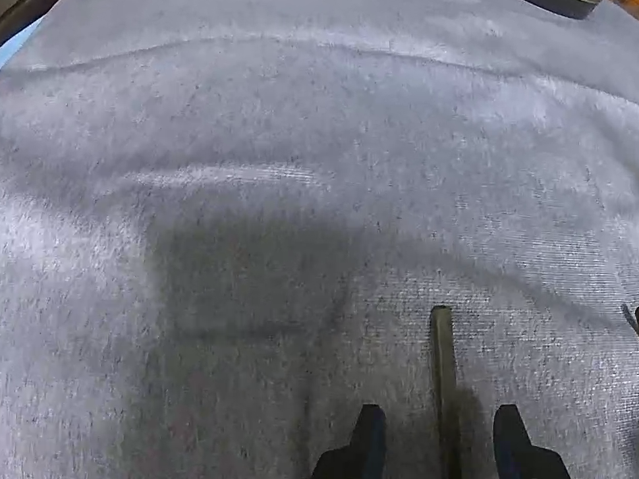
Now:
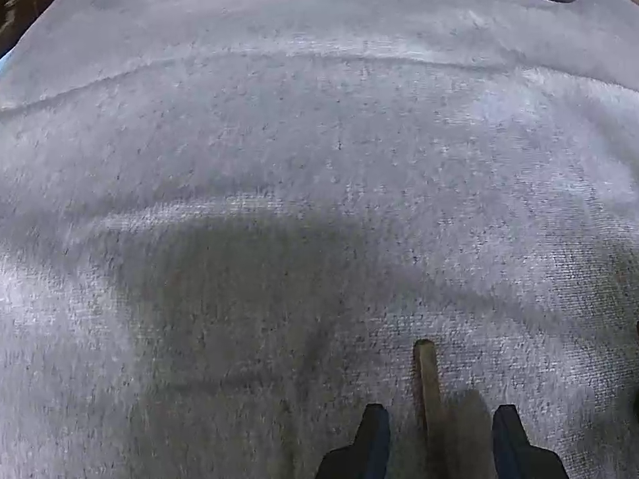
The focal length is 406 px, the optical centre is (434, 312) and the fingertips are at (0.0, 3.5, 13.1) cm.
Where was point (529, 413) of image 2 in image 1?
[535, 385]
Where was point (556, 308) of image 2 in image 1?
[561, 291]
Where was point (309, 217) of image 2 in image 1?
[337, 189]
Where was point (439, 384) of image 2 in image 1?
[453, 349]
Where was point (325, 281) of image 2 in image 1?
[351, 246]
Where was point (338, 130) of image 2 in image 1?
[365, 116]
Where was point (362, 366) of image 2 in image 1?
[382, 326]
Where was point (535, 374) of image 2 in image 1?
[542, 347]
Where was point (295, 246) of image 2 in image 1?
[324, 215]
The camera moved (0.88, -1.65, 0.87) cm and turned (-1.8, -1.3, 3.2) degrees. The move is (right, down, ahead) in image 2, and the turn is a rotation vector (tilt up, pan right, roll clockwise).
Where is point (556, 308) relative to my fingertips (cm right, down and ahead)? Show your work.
In image 1: (561, 291)
Lens distortion: small
Without the rotation = (561, 291) rotated by (1.8, 1.3, -3.2) degrees = (570, 271)
Parallax in y = 271 − 308 = -37 px
Pixels from centre = 271 − 312 = -41 px
Depth = (focal length × move down − pixels from centre × move ahead) ÷ parallax = (406 × (-1.65) − (-41) × 0.87) ÷ (-37) = (-669.9 − (-35.67)) ÷ (-37) = -634.23 ÷ (-37) = 17.1 cm
Right of the camera ≈ 5.3 cm
Down from the camera ≈ -0.2 cm
From the fingertips = (right, down, depth) − fingertips = (5.3, -0.2, 17.1) − (0.0, 3.5, 13.1) = (5.3, -3.7, 4.0) cm
Between the fingers? no
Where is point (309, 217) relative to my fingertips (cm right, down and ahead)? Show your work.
In image 1: (337, 189)
Lens distortion: small
Without the rotation = (337, 189) rotated by (1.8, 1.3, -3.2) degrees = (339, 181)
Parallax in y = 181 − 217 = -36 px
Pixels from centre = 181 − 312 = -131 px
Depth = (focal length × move down − pixels from centre × move ahead) ÷ parallax = (406 × (-1.65) − (-131) × 0.87) ÷ (-36) = (-669.9 − (-113.97)) ÷ (-36) = -555.93 ÷ (-36) = 15.4 cm
Right of the camera ≈ -5.0 cm
Down from the camera ≈ -3.8 cm
From the fingertips = (right, down, depth) − fingertips = (-5.0, -3.8, 15.4) − (0.0, 3.5, 13.1) = (-5.0, -7.3, 2.3) cm
Between the fingers? no
